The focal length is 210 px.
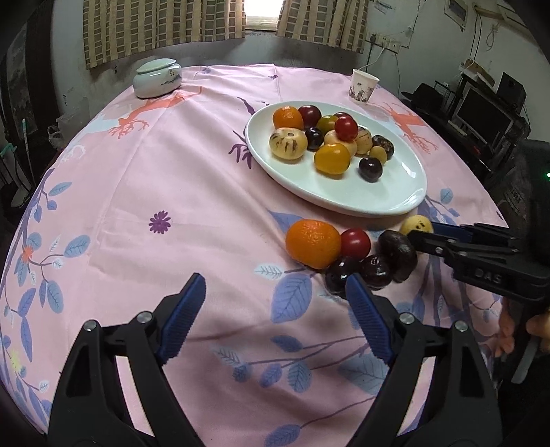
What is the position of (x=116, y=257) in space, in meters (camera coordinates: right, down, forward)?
(-0.151, 0.037, 0.157)

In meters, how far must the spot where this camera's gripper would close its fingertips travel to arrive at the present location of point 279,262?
0.047

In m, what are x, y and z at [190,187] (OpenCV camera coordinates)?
(-0.093, -0.033, 0.220)

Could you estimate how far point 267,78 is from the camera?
1.574 ft

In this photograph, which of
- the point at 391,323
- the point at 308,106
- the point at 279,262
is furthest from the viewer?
the point at 308,106

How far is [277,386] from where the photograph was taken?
0.367 ft

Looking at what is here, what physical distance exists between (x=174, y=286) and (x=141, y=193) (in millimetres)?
123

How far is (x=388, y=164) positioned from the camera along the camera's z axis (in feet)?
0.927

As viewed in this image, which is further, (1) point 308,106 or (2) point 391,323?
(1) point 308,106

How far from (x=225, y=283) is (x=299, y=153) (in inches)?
6.49

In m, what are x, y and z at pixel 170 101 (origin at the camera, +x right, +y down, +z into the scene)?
(-0.230, -0.256, 0.371)

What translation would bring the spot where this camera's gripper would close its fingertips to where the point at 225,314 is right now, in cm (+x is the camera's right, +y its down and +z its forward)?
(-3.7, 3.7, 1.3)

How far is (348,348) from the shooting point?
0.133 meters

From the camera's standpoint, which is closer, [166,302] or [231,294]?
[166,302]

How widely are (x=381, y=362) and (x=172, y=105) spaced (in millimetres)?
516

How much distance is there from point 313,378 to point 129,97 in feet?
2.159

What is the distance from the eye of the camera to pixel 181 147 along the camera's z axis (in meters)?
0.263

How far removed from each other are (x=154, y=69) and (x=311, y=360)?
601 mm

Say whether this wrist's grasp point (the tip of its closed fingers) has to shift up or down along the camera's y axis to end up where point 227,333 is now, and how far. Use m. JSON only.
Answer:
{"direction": "down", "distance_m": 0.049}

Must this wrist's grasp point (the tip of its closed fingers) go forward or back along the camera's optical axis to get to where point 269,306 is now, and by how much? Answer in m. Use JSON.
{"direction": "forward", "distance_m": 0.021}

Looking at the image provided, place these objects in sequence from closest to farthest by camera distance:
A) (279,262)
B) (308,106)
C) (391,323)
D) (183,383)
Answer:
(391,323) → (183,383) → (279,262) → (308,106)

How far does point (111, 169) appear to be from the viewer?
226 mm

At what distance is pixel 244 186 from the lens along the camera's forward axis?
0.224 m

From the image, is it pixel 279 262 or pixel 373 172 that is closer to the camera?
pixel 279 262

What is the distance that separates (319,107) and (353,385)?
15.24 inches

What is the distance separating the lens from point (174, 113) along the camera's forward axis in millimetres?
332

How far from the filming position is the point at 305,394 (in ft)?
0.356
